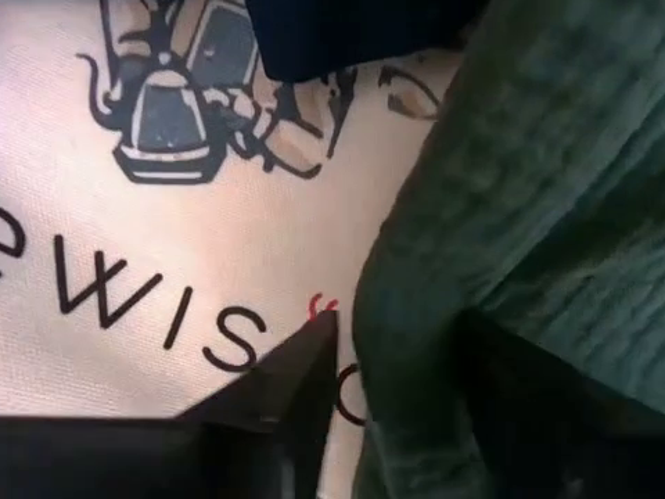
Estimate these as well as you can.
Between the spot at pixel x=22, y=465 and the white tote bag at x=105, y=250, the one that lies farther from the camera is the white tote bag at x=105, y=250.
The spot at pixel x=214, y=219 lies at a distance from the white tote bag at x=105, y=250 of about 28 millimetres.
The real-world distance between the spot at pixel x=245, y=207 and the spot at pixel x=218, y=101 is approximately 27 millimetres.
The distance of the spot at pixel x=629, y=121 from the spot at pixel x=579, y=149 is about 15 millimetres.
